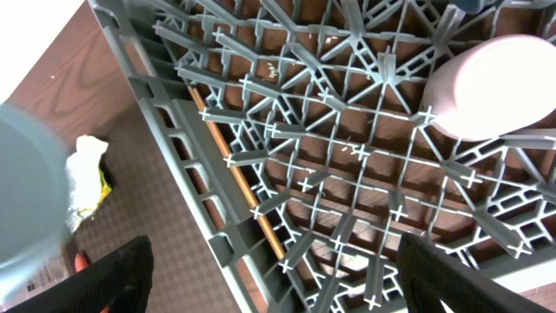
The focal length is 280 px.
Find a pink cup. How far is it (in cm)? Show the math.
Position in the image: (486, 87)
Opposite edges: (478, 45), (508, 132)
Size in the image = sqrt((508 - 478)^2 + (132 - 45)^2) = 92 px
Actual size: about 6.0 cm
Depth = focal length * actual size / size in the image = 280 * 6.0 / 92 = 18.3 cm
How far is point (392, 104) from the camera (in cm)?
28.3
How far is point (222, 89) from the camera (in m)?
0.352
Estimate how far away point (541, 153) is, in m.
0.246
